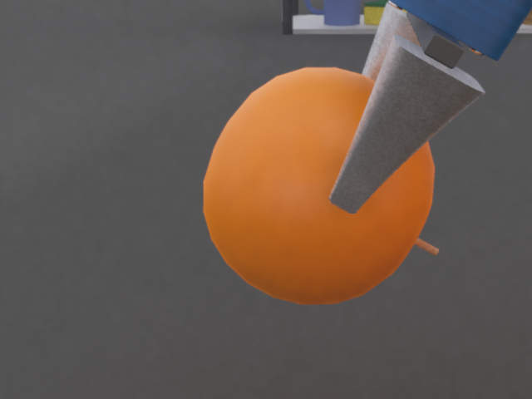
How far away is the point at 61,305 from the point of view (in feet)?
1.40

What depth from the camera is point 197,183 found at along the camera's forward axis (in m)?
0.62

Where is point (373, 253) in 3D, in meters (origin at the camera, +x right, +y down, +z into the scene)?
(0.033, 0.017, 0.241)

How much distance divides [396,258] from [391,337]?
0.15 metres

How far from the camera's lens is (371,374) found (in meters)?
0.36

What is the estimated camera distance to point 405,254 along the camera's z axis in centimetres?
25.5

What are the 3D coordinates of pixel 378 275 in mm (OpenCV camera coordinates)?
(36, 24, 251)

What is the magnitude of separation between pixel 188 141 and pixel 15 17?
1.14 meters

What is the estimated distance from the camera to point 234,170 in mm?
243

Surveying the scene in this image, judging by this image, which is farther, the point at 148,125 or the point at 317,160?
the point at 148,125

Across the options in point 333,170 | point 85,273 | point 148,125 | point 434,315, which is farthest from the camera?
point 148,125

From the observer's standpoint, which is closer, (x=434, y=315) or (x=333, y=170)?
(x=333, y=170)

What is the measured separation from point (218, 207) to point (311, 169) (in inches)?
1.42

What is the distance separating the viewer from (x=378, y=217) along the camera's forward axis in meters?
0.24

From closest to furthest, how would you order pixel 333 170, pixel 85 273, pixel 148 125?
pixel 333 170 → pixel 85 273 → pixel 148 125

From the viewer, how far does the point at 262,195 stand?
23.6 cm

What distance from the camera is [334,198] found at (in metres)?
0.23

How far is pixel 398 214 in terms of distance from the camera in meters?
0.24

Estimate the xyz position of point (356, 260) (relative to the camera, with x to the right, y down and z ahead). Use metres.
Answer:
(0.028, 0.019, 0.240)

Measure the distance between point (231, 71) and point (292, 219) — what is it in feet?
2.81
